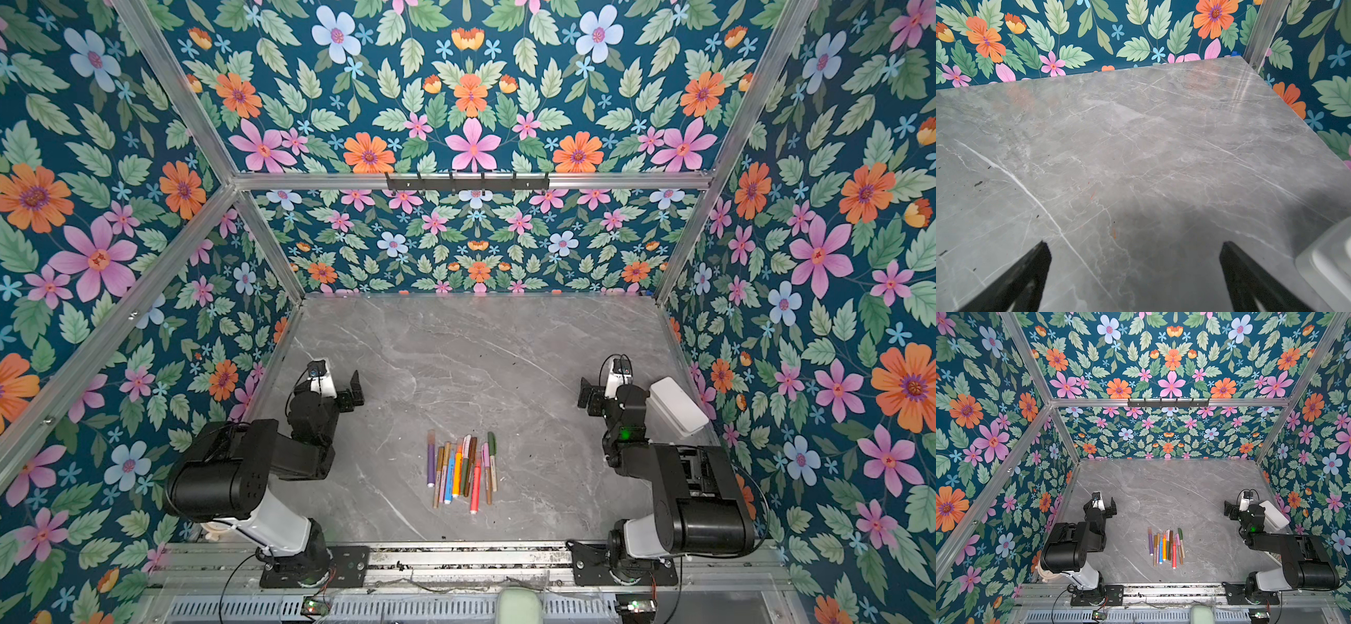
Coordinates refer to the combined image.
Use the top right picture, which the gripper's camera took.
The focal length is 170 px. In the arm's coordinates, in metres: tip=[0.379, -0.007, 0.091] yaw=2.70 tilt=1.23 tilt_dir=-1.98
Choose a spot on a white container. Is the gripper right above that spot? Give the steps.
White container: pixel (1337, 260)
Spot straight below the gripper: (1141, 279)
Offset right in the image ≈ 0.144 m
Offset up in the image ≈ 0.003 m
Image right, in the arm's axes = (cos(yaw), sin(yaw)) = (cos(2.70), sin(2.70)) = (-0.904, 0.427)
Image up, in the arm's axes = (-sin(yaw), cos(yaw)) = (-0.427, -0.904)
Move = offset right · image right + offset up · image up = 0.144 · (-0.904, 0.427) + 0.003 · (-0.427, -0.904) = (-0.131, 0.059) m
New position = tip + move = (0.379, -0.007) + (-0.131, 0.059) = (0.248, 0.052) m
Length of the move = √((-0.131)² + 0.059²) = 0.144 m
Lined up (within 0.02 m)? 0.144 ≥ 0.02, so no
